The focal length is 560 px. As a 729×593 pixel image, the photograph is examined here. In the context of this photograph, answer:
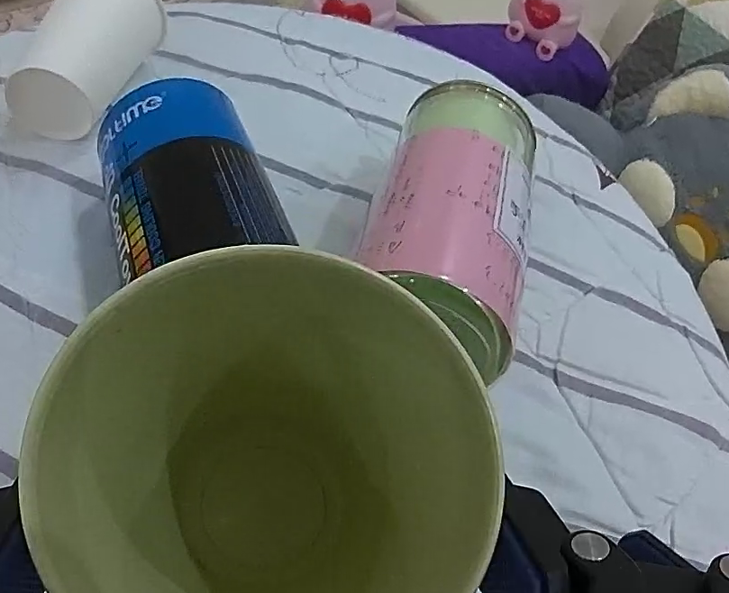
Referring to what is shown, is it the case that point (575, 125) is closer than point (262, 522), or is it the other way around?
point (262, 522)

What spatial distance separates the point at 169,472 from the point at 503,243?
0.126 metres

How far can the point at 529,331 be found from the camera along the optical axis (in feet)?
0.792

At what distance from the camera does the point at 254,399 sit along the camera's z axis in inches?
5.02

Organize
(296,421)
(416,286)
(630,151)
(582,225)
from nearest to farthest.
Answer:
(296,421)
(416,286)
(582,225)
(630,151)

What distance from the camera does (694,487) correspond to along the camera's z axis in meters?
0.210

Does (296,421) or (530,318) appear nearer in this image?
(296,421)

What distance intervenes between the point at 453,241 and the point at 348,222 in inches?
3.62

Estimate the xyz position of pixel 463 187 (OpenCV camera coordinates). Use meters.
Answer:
(0.036, -0.038, 0.191)

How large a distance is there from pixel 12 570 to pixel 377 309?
7.8 centimetres

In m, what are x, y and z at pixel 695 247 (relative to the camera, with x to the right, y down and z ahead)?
(0.437, -0.060, 0.632)

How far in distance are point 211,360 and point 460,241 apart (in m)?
0.094

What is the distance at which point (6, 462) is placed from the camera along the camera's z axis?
155mm

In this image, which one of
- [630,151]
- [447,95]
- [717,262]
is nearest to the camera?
[447,95]

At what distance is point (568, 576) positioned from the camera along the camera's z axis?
7.5cm

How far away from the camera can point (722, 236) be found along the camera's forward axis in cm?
60.7

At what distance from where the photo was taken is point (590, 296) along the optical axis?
263 millimetres

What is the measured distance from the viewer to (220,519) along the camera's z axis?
0.130 meters

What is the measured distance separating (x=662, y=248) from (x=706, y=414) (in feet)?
0.376

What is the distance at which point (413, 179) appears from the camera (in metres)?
0.198

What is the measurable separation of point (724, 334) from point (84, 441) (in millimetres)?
730

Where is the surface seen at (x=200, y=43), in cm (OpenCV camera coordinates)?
(-10.2, -16.7, 32.7)

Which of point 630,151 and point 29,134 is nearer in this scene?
point 29,134
